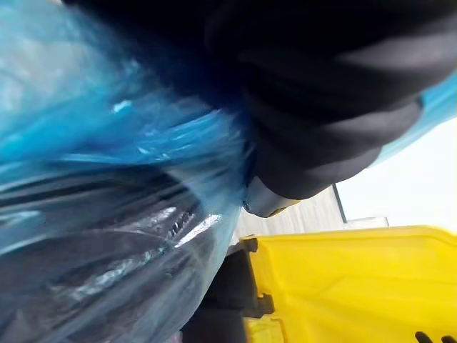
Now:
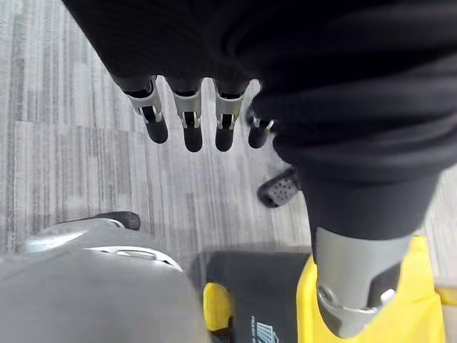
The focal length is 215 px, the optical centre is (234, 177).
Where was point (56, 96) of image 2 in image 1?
out of view
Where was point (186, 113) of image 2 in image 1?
moved
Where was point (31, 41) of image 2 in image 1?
out of view
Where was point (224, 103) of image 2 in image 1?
moved
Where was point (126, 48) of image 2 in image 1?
on the gripper
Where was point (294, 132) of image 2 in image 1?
on the gripper
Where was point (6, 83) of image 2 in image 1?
out of view
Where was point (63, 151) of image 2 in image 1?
out of view
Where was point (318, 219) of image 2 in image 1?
on the gripper
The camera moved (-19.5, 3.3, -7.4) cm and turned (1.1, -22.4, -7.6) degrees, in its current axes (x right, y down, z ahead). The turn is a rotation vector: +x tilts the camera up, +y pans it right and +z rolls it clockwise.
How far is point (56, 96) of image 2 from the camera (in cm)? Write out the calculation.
In image 1: out of view, so can't triangulate
Depth ≈ 48.9 cm
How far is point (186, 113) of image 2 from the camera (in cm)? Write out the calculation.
In image 1: it moved, so can't triangulate
Depth ≈ 15.1 cm
